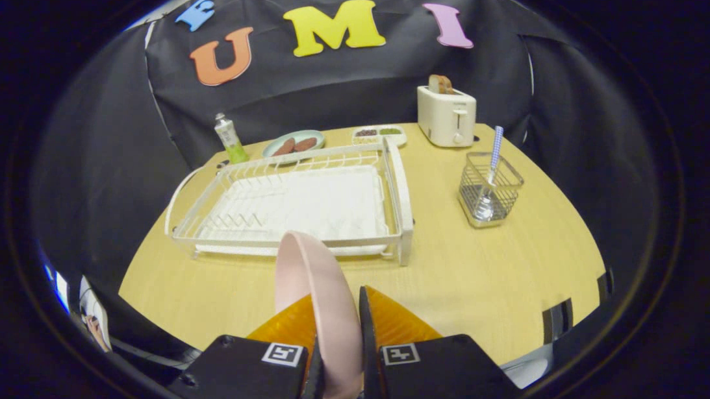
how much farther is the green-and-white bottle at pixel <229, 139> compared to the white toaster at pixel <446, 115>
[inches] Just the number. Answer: 3
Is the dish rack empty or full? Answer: It's empty.
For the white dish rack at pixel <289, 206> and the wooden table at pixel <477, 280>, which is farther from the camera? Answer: white dish rack
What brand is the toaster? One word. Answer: Unknown
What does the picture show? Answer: A gripper holds a pink dish over a wooden table with a white dish rack, a toaster, a wire basket and other items, in front of a black backdrop with colorful letters.
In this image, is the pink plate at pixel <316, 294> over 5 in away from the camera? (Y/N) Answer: N
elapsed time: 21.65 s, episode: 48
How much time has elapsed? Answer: 21.65 s
